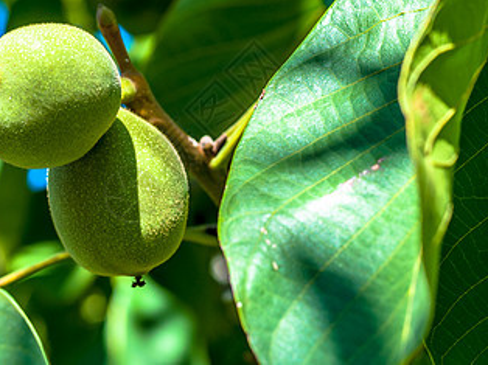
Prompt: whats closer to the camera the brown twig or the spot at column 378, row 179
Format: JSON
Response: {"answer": "spot at column 378, row 179"}

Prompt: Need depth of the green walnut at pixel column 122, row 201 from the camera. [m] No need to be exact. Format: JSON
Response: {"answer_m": 0.31}

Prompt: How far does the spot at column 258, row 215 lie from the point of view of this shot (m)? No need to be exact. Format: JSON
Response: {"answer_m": 0.27}

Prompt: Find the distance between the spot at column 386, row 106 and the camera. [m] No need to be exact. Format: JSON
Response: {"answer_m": 0.28}

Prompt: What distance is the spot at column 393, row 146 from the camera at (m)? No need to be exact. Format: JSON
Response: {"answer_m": 0.28}

